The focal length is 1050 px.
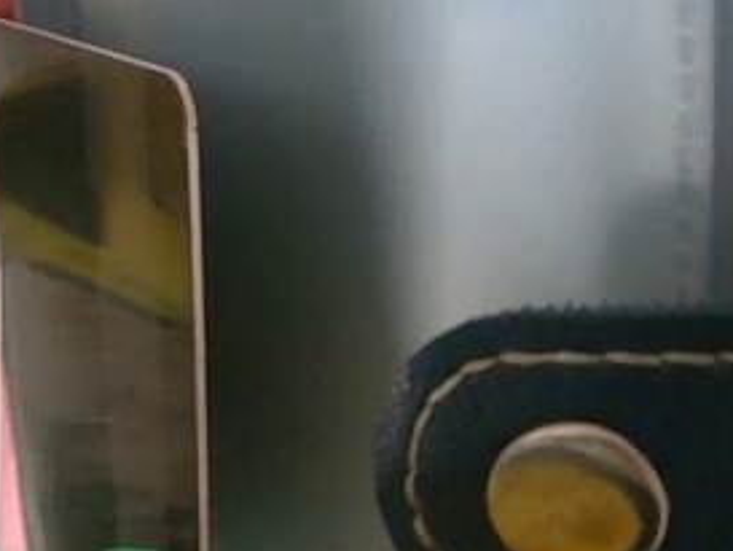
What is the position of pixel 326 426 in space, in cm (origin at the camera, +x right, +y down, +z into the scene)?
(-0.4, 1.5, 10.7)

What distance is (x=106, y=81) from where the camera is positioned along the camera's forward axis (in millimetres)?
90

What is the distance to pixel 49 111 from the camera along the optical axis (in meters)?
0.10

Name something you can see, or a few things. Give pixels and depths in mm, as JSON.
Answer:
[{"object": "thin dark glossy credit card", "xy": [98, 345], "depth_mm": 98}]

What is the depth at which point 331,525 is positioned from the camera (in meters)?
0.11

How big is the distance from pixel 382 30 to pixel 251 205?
0.02 meters

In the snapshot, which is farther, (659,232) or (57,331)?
(57,331)

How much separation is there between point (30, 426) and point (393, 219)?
48 mm

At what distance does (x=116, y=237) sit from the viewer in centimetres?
9.3

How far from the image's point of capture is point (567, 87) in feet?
0.27

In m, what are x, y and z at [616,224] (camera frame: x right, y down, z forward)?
(0.018, -0.004, 0.083)

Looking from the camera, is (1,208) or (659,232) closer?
(659,232)

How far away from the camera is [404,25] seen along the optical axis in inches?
3.49

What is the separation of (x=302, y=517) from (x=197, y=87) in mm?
46

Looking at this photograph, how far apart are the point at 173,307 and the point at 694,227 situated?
0.04 meters

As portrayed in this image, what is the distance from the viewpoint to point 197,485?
9.0 centimetres

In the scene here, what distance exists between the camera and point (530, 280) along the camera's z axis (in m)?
0.09
